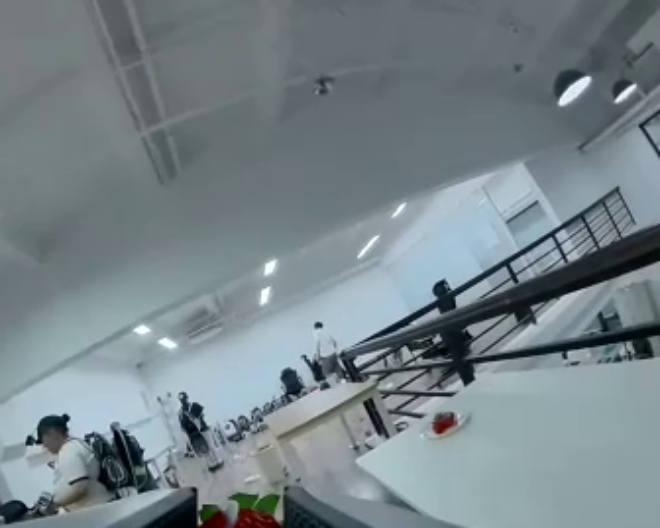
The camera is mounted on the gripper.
Q1. Say the depth of pixel x=423, y=175. Give it in meters. Round it. Digits only.
A1. 3.8

Q2. Say the depth of pixel x=391, y=297. Give it in meters. Round it. Digits only.
A2. 5.9

Q3. Say the depth of pixel x=26, y=214. Give it in meters. Round it. Digits only.
A3. 1.9

Q4. Say the depth of pixel x=329, y=207. Give it in meters. Round it. Digits only.
A4. 3.3

